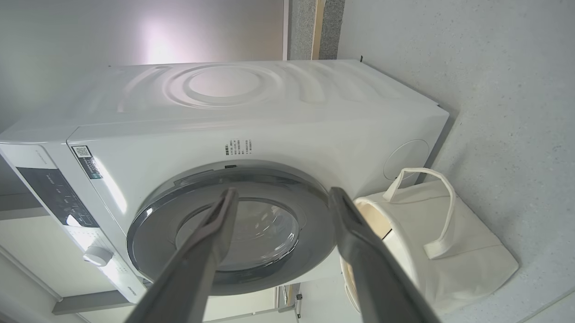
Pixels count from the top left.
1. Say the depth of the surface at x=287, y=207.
0.505 metres.
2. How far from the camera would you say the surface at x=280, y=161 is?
0.444 metres.
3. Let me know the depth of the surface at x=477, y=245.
0.389 metres.
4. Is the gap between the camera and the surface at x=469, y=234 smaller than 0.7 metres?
Yes.
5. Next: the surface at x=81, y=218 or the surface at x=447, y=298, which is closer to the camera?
The surface at x=447, y=298.
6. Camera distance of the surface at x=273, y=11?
1.091 metres.
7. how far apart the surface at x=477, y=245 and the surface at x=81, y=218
0.746 metres.
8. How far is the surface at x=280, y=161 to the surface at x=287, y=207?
0.121 metres.
